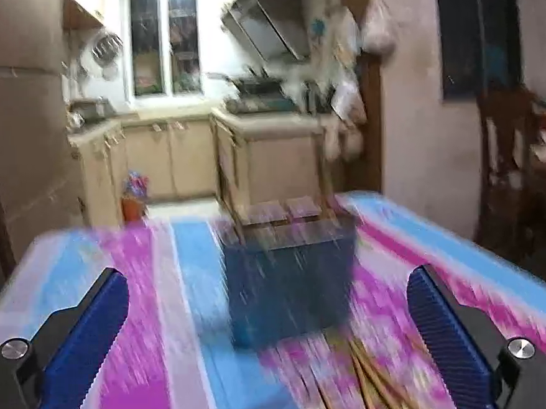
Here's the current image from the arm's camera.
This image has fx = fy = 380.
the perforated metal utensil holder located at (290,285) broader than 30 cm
No.
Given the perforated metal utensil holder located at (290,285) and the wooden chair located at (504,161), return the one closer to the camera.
The perforated metal utensil holder.
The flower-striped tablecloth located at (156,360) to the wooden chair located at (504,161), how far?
206.3 cm.
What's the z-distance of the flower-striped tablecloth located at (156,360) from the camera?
36.8 cm.
